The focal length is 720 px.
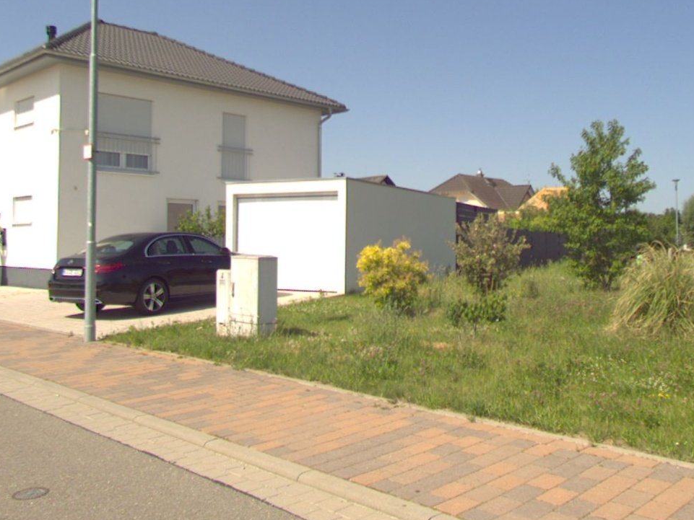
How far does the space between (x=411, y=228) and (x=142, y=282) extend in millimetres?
8277

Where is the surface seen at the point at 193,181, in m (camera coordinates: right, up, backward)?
(-4.47, 2.24, -21.18)

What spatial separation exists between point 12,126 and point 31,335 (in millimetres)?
11849

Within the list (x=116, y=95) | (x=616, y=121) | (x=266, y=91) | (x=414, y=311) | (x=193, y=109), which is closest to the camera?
(x=414, y=311)

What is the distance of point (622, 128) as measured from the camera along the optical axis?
18.5 m

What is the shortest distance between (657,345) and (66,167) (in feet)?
50.0

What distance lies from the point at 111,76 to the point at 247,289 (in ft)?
40.5

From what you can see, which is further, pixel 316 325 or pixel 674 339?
pixel 316 325

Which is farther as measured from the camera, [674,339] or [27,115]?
[27,115]

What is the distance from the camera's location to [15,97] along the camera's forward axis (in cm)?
2055

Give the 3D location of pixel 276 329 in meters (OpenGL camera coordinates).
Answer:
(-0.84, -0.81, -8.82)

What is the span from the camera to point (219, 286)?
9.76 metres

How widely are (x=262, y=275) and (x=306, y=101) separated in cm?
1550

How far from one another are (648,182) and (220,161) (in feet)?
40.1

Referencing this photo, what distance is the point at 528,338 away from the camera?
9486mm

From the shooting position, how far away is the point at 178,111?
68.3 ft

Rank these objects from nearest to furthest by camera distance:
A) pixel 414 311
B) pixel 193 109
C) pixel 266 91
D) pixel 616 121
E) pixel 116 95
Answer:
1. pixel 414 311
2. pixel 616 121
3. pixel 116 95
4. pixel 193 109
5. pixel 266 91

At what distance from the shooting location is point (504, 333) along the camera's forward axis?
391 inches

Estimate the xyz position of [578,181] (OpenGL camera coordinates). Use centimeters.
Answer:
(616, 203, -1880)

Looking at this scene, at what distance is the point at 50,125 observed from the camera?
739 inches

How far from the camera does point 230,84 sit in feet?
71.5

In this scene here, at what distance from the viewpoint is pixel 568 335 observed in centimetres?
981
